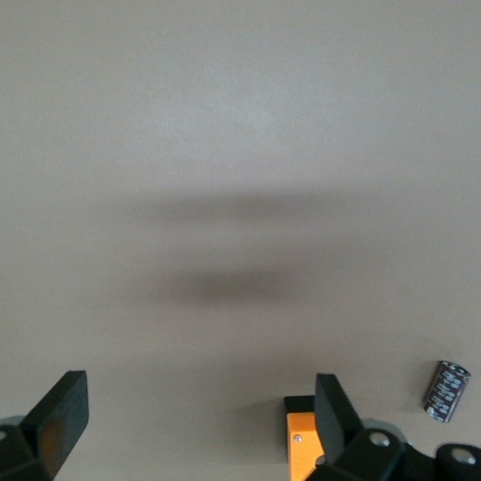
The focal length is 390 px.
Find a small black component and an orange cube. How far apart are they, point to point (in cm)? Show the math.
Small black component: pixel (446, 391), depth ≈ 42.7 cm
Orange cube: pixel (301, 451), depth ≈ 40.4 cm
Difference across the image ≈ 17.4 cm
Depth difference = 42.7 − 40.4 = 2.3 cm
Straight-line distance = √(difference across the image² + depth difference²) = √(17.4² + 2.3²) = 17.6 cm
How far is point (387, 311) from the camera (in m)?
0.432
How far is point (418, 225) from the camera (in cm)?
41.1
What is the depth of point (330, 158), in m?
0.397
